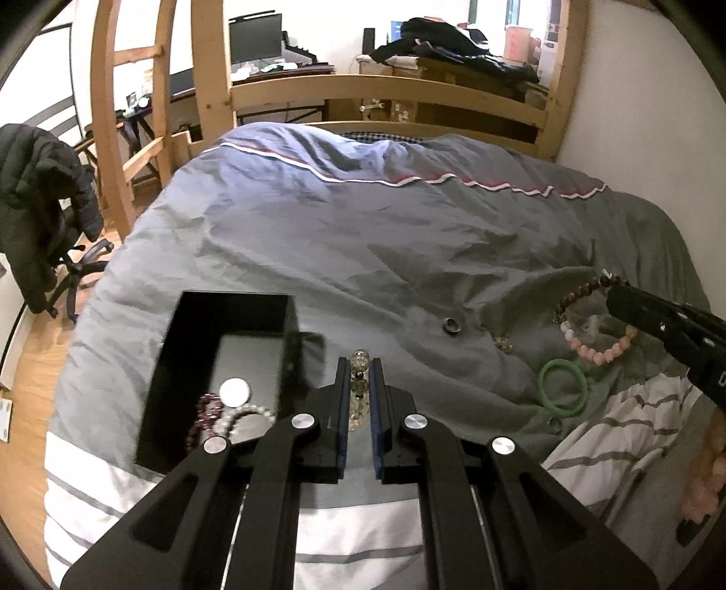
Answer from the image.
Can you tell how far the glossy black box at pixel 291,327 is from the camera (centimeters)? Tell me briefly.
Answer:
Depth: 23.7cm.
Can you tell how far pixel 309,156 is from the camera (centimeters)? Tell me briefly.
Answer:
Depth: 47.1cm.
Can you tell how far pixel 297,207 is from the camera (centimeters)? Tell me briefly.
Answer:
Depth: 40.7cm.
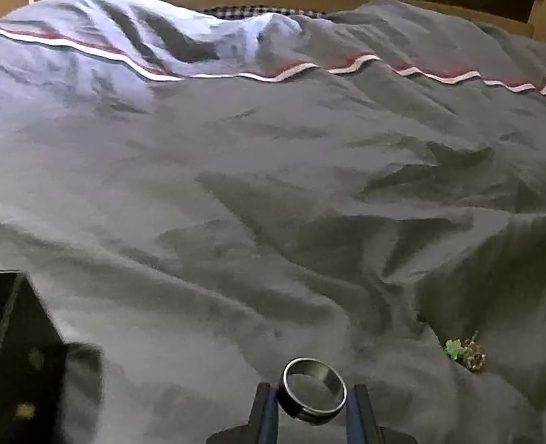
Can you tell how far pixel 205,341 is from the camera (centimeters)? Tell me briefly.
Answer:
Depth: 21.8cm.
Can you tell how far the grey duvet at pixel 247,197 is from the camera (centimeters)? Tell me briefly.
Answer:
Depth: 28.1cm.
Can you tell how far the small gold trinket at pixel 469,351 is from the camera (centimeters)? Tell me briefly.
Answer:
Depth: 22.5cm.
